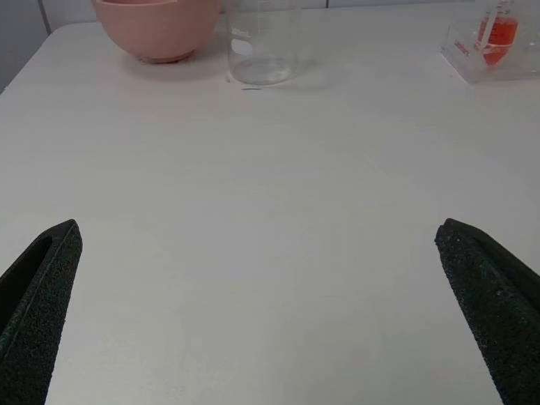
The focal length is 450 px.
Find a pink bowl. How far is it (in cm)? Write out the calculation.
Position in the image: (160, 28)
Edges: (106, 31), (212, 31)
Size in pixels = 212 - 106 = 106 px
Real size ≈ 11.6 cm
Depth = focal length · real size / size in pixels = 450 · 11.6 / 106 = 49.2 cm
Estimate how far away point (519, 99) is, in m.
0.41
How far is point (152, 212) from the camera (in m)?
0.33
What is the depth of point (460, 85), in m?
0.43
